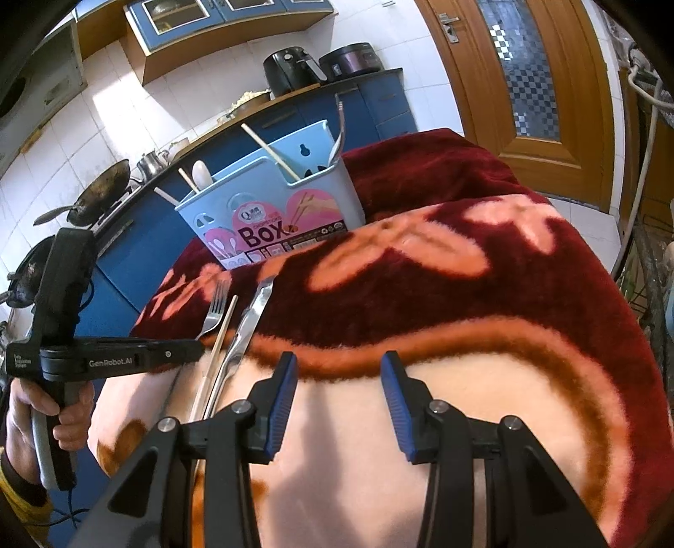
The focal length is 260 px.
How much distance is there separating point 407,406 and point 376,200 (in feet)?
0.829

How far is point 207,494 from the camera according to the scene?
0.135 feet

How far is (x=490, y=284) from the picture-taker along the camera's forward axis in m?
0.136

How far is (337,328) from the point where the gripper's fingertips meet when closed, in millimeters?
37

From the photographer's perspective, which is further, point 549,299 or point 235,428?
point 549,299

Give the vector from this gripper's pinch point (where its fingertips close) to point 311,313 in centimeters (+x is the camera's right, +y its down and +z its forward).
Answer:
(-2.0, -2.1, 5.4)

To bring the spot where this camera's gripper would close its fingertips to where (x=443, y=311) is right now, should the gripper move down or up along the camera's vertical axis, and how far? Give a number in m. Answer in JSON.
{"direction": "up", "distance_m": 0.026}

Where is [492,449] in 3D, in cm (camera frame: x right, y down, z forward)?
(5.0, 5.0, 6.1)

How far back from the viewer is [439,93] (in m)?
0.994

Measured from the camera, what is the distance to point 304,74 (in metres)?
0.868

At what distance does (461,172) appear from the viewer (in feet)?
0.798

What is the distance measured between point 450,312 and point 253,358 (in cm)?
13.4

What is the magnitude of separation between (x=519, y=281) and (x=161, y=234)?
79.6 centimetres

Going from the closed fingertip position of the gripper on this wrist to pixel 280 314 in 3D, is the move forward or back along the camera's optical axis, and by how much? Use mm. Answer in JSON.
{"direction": "forward", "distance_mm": 67}

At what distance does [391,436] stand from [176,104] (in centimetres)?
142.9

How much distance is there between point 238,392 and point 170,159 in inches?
38.73

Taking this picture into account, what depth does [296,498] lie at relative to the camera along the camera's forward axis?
0.095m

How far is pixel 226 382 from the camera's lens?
6.58 inches

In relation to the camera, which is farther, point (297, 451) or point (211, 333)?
point (211, 333)

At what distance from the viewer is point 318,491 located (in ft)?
0.311

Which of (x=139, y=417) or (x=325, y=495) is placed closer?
(x=325, y=495)

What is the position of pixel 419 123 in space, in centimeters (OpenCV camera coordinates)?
(47.6, -98.8, 122.4)

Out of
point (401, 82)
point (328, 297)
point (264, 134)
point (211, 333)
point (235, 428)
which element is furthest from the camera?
point (401, 82)

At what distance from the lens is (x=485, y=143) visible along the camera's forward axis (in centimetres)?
104.6

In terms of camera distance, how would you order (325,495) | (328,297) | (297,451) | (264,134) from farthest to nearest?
(264,134), (328,297), (297,451), (325,495)

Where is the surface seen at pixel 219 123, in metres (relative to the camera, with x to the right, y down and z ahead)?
(-0.571, -0.816, 0.953)

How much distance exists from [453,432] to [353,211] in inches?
8.71
